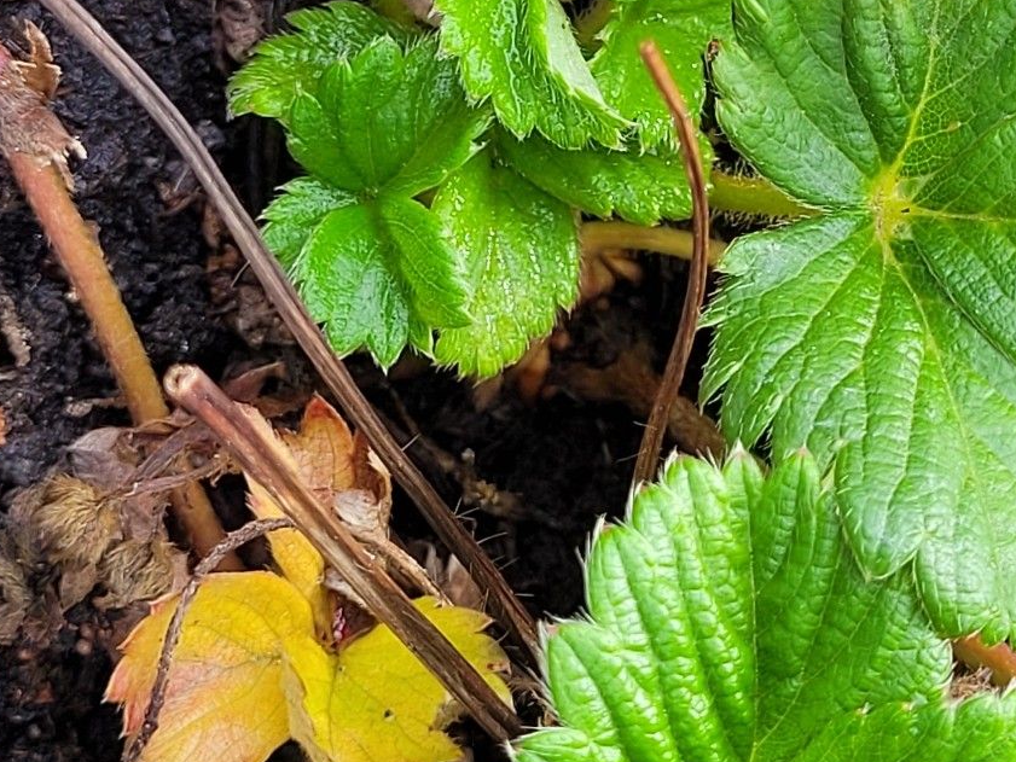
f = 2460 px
I want to know how far the yellow leaf at (x=290, y=693) is from the camera. Measure in centimetres. Answer in JSON.
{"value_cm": 18.0}
For this image, determine the depth of the spot at (x=471, y=149). Measure in centimetres. Answer in JSON.
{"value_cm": 17.4}
So how far is the spot at (x=848, y=420) from the yellow leaf at (x=290, y=693), in centimetres? Answer in JSON.
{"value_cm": 4.6}
Need depth of the spot at (x=927, y=56) from the camera. Measure in centimetres. Answer in JSON.
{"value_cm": 18.1}
